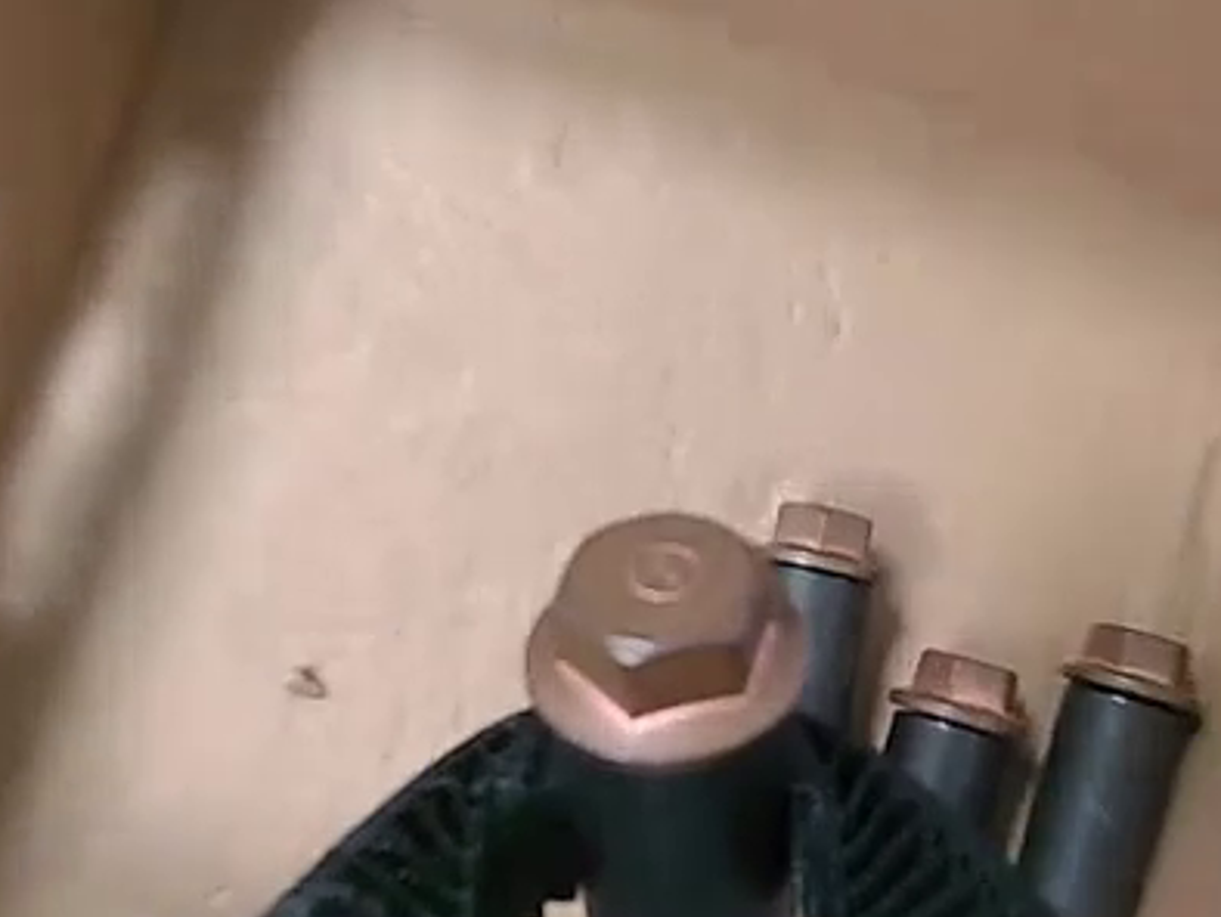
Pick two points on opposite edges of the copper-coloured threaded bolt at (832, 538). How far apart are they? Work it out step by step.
Actual size ≈ 1.4 cm
Edges: (776, 527), (870, 547)
Size in pixels = √((870 − 776)² + (547 − 527)²) = 96 px
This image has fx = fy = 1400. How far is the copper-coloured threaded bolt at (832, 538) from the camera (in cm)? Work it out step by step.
Distance = focal length × actual size / size in pixels = 1400 × 1.4 / 96 = 20.4 cm
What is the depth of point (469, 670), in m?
0.208
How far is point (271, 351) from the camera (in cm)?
21.1
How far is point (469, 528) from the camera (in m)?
0.210
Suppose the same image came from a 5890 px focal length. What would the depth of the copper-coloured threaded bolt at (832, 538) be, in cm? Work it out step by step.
Distance = focal length × actual size / size in pixels = 5890 × 1.4 / 96 = 85.9 cm
